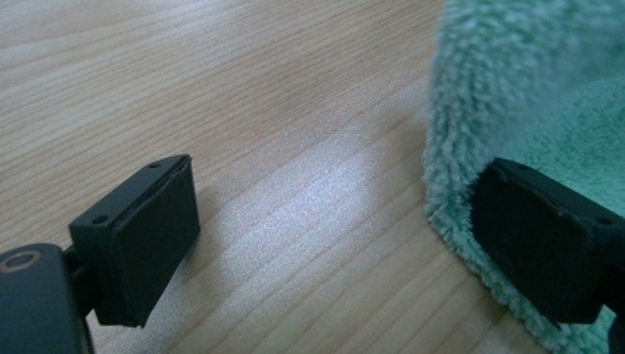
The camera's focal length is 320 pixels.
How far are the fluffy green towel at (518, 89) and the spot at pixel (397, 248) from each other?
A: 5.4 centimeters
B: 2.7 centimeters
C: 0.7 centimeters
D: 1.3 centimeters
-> A
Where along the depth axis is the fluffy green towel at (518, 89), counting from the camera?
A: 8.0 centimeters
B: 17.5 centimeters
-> A
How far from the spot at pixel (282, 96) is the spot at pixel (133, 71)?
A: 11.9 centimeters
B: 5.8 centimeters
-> B
